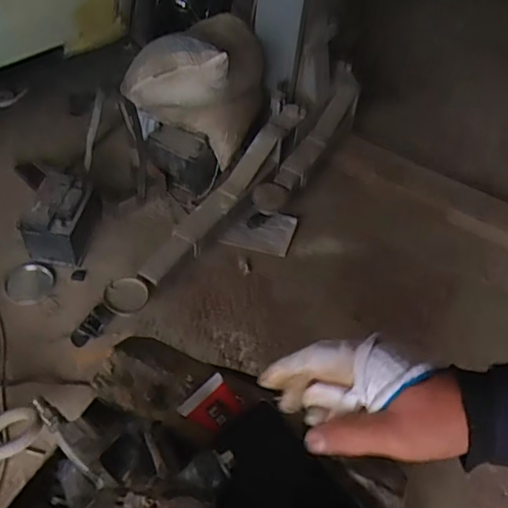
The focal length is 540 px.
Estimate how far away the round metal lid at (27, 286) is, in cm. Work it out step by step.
Edge pixels: (4, 282), (55, 282)
Physical size ≈ 15.8 cm
Size in the image = 55 − 4 = 51 px
Depth = focal length × physical size ÷ size in the image = 540 × 15.8 ÷ 51 = 167.3 cm
